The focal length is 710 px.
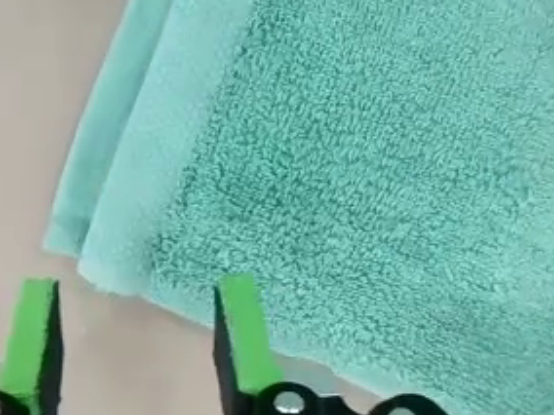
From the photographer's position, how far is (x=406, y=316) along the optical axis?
0.660ft

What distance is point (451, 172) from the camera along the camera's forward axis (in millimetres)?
189

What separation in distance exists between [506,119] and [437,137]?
0.02 metres

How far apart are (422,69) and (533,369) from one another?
98 mm

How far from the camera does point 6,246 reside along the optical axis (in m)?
0.20

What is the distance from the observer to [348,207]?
192 millimetres

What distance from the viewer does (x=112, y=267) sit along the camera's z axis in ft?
0.65

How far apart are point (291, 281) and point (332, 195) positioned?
2.7cm

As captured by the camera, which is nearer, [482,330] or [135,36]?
[135,36]

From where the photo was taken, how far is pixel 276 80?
183 millimetres

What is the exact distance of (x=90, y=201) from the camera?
0.632ft

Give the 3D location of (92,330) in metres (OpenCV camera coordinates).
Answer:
(-0.054, 0.037, 0.204)

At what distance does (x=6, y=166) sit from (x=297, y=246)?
0.279 feet

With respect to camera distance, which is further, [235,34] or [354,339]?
[354,339]

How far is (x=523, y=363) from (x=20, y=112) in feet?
0.54

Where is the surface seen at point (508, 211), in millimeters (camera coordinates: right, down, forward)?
(65, 2, 192)

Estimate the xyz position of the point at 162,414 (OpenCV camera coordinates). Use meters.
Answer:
(-0.033, 0.064, 0.211)

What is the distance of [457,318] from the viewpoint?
201 millimetres

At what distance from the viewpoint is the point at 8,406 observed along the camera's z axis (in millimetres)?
97

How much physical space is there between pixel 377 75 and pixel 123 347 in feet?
0.35
